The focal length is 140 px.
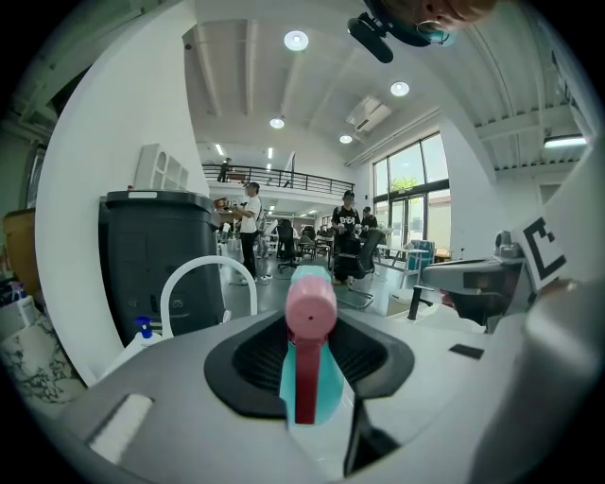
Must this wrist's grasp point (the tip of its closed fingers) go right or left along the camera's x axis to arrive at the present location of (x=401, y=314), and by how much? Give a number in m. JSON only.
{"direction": "right", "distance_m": 0.513}

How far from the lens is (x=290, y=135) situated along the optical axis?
509.8cm

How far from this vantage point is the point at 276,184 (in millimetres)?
5773

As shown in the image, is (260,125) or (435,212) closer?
(435,212)

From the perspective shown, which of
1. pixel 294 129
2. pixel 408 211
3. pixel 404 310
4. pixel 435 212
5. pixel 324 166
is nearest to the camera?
pixel 404 310

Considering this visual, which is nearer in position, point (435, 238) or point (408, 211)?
point (435, 238)

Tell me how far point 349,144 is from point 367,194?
2523 mm

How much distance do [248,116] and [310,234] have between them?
5177 millimetres

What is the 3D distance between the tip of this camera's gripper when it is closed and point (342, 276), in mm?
2324

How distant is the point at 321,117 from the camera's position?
14.475 ft

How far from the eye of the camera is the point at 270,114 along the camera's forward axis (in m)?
4.411

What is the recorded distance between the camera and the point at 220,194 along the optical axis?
4.830m

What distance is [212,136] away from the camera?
13.921 feet

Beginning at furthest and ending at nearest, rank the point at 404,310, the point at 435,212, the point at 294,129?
the point at 294,129, the point at 435,212, the point at 404,310

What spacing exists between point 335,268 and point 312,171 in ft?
17.800

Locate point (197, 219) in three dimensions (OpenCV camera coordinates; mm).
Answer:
(-478, -93, 549)

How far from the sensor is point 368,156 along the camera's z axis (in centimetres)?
525.5

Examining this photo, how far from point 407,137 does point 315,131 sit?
3.655 metres

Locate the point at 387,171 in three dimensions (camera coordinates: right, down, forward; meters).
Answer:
(3.391, -2.824, 5.023)

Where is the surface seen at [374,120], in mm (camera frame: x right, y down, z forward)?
(2521, -4289, 3884)

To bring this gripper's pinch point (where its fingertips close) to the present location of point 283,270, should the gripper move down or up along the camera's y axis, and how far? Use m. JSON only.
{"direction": "down", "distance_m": 0.603}

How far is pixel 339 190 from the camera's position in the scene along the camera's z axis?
252.57 inches

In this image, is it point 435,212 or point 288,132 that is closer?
point 435,212

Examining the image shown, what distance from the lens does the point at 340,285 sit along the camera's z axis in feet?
7.595

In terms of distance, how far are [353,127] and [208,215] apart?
6.416 metres

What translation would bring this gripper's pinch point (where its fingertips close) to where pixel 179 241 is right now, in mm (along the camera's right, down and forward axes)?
(-537, -49, 382)

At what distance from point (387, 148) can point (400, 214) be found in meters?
2.566
